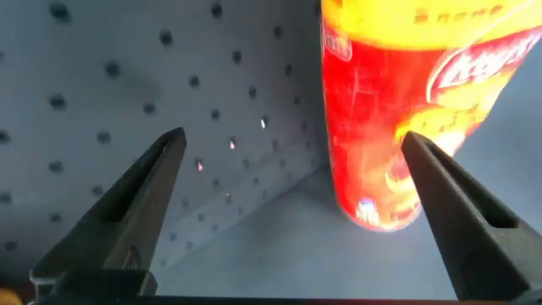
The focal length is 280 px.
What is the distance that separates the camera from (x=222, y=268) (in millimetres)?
215

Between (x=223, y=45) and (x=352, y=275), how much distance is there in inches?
6.67

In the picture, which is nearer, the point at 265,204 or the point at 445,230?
the point at 445,230

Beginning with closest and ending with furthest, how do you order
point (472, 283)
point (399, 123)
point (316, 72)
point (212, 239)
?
point (472, 283) < point (399, 123) < point (316, 72) < point (212, 239)

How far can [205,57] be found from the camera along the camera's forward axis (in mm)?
132

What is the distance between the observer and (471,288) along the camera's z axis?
82 millimetres

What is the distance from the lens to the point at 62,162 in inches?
5.07

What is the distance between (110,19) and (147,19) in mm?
13

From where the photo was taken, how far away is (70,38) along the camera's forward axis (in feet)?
0.329

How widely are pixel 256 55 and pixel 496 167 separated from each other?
20.7 cm

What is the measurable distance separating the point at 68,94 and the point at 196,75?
5.4 centimetres

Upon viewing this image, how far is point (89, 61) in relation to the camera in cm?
10.8

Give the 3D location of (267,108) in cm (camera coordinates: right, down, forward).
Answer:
(-0.2, -3.0, 17.5)

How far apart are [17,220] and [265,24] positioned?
0.157 metres

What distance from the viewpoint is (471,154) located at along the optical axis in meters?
0.224

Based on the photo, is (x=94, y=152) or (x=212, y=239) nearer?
(x=94, y=152)

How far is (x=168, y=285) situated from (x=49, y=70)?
17.7cm

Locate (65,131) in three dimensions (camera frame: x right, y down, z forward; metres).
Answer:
(-0.091, -0.011, 0.121)

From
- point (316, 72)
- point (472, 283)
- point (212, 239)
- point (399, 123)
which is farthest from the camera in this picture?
point (212, 239)

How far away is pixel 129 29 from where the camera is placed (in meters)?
0.108

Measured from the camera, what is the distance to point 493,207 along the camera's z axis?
0.280 ft

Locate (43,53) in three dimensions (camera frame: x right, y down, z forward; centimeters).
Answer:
(-8.2, -3.7, 9.9)

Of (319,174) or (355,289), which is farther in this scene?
(319,174)
